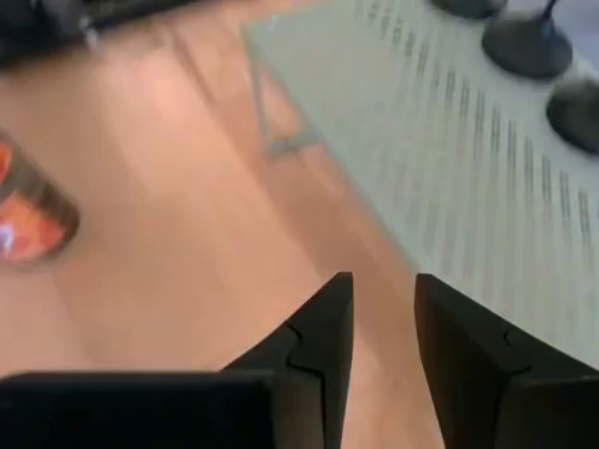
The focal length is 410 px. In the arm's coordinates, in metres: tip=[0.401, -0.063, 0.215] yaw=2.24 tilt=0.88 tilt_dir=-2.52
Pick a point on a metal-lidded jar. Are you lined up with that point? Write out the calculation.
Metal-lidded jar: at (15, 216)
Where the gripper would land if lowered straight down: (346, 396)
Error right in the picture ≈ -0.243 m
Error up in the picture ≈ 0.108 m
Picture right, in the arm's axes = (cos(yaw), sin(yaw)) = (cos(2.24), sin(2.24)) = (-0.620, 0.784)
Picture up, in the arm's axes = (-sin(yaw), cos(yaw)) = (-0.784, -0.620)
Move = error right · picture right + error up · picture up = -0.243 · (-0.620, 0.784) + 0.108 · (-0.784, -0.620) = (0.066, -0.257) m
New position = tip + move = (0.401, -0.063) + (0.066, -0.257) = (0.467, -0.320) m
Distance to move = √(0.066² + (-0.257)²) = 0.265 m
Lined up (within 0.02 m)? 0.265 ≥ 0.02, so no
